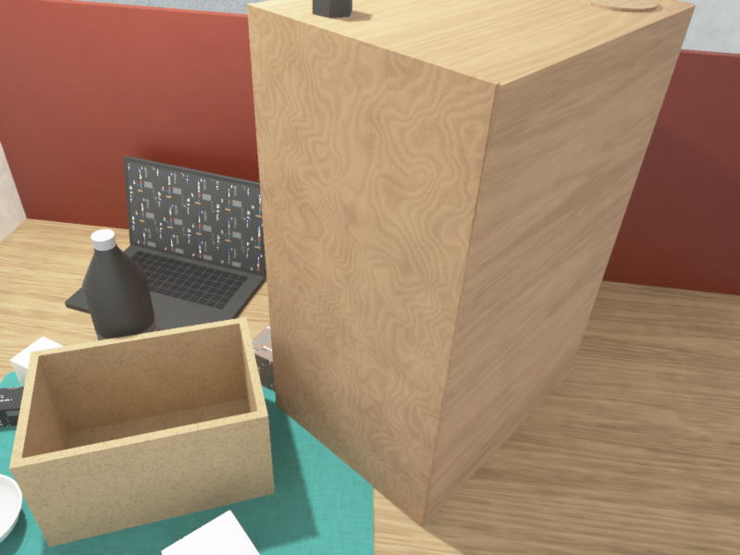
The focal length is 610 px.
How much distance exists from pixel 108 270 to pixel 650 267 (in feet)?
3.50

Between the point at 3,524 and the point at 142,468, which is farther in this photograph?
the point at 3,524

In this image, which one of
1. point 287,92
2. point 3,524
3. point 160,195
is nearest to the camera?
point 287,92

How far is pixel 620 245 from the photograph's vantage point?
1288 millimetres

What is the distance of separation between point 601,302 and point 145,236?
986 millimetres

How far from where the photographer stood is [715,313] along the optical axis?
1273 millimetres

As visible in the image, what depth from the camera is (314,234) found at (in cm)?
73.6

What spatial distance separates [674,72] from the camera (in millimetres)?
1070

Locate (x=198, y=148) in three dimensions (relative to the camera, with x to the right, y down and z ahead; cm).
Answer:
(-35.7, -26.9, 127.6)

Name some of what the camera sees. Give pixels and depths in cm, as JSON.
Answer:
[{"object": "laptop", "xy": [192, 241], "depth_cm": 130.2}]

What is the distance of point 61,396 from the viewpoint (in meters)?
0.91

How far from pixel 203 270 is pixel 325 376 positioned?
537mm

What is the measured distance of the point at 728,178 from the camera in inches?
46.13

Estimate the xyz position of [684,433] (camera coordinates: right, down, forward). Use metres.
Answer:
(0.520, 0.258, 1.015)

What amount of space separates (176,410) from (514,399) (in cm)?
53.8

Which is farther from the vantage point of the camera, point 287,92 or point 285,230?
point 285,230

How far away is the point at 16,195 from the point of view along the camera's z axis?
1397 millimetres

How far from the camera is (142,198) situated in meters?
1.30
